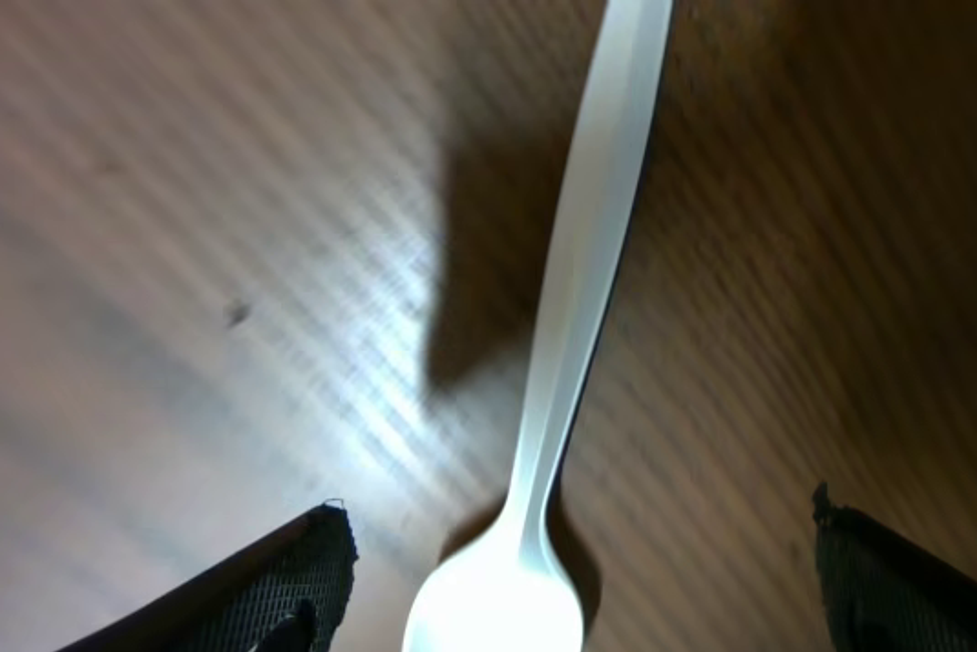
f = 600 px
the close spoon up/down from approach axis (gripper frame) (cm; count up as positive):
-4.1
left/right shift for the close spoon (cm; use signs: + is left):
1.7
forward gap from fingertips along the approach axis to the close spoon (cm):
2.0
